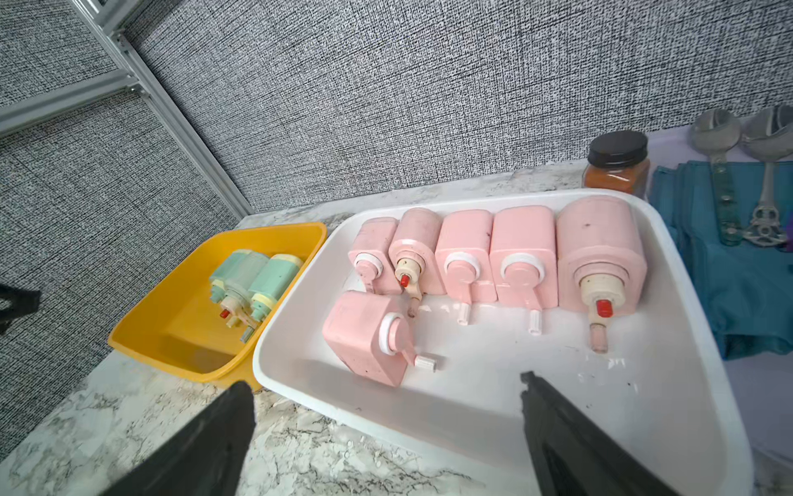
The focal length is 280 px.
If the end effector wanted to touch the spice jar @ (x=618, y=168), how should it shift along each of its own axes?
right by 21.2 cm / up by 3.0 cm / forward by 19.5 cm
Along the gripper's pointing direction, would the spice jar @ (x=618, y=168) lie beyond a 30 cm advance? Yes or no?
no
